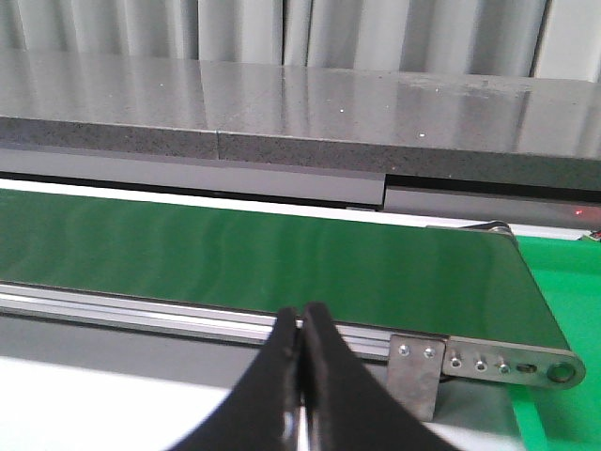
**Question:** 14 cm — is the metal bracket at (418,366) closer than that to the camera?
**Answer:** No.

